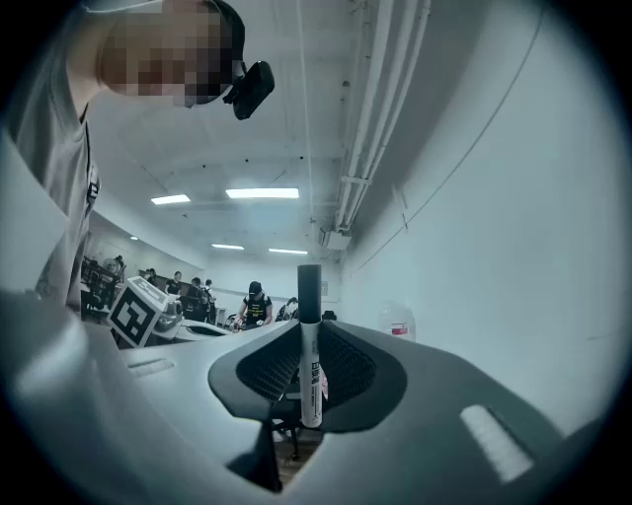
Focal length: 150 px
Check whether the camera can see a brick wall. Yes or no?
no
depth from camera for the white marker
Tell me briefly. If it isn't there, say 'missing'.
Its depth is about 0.3 feet.
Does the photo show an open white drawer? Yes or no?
no
